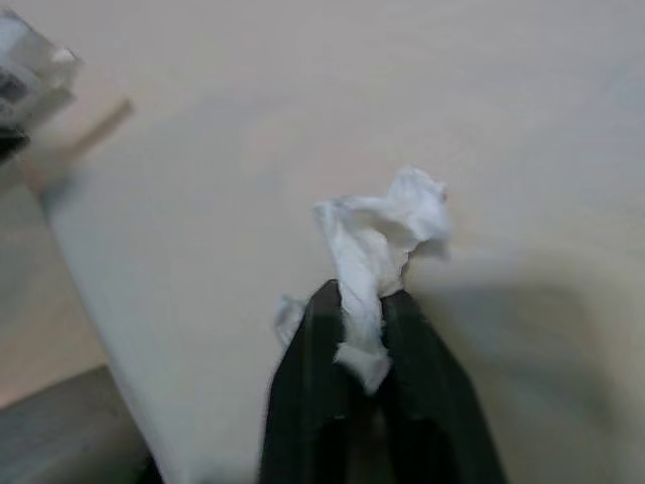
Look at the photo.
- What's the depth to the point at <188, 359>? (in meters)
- The depth is 0.107 meters.
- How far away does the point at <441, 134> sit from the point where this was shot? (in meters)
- Its depth is about 0.124 meters.
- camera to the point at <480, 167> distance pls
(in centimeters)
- 11.5 centimeters.
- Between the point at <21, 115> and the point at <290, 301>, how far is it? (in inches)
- They're about 5.4 inches apart.
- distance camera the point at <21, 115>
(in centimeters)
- Depth: 15.9 centimeters.
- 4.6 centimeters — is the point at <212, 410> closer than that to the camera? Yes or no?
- No.
